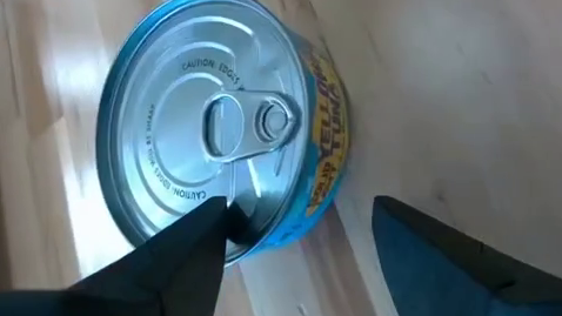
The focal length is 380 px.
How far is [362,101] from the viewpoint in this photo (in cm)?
12.3

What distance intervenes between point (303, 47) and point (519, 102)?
5.9 centimetres

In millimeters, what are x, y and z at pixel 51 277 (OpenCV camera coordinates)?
(-127, 66, 206)

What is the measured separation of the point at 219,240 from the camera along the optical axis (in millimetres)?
91

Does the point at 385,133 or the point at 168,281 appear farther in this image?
the point at 385,133

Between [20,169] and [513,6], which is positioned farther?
[20,169]

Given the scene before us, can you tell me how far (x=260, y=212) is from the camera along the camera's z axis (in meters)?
0.10

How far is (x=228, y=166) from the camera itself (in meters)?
0.11

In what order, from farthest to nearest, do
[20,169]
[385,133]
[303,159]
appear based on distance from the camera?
[20,169]
[385,133]
[303,159]

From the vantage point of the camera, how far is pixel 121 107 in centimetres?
13.2

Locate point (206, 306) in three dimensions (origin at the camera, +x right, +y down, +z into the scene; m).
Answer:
(-0.017, 0.033, 0.084)

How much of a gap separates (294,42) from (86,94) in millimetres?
143

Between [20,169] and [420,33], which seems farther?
[20,169]

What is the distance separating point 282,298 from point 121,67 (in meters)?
0.10

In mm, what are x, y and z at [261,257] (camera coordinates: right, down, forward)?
(-7, 36, 139)

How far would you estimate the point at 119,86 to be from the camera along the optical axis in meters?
0.13

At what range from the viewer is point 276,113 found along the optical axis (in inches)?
4.06

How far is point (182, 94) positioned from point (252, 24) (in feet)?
0.10

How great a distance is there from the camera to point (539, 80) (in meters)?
0.10

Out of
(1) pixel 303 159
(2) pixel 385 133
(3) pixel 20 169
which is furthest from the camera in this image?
(3) pixel 20 169

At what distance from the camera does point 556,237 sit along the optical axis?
9.6cm

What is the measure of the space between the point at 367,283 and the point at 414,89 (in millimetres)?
61
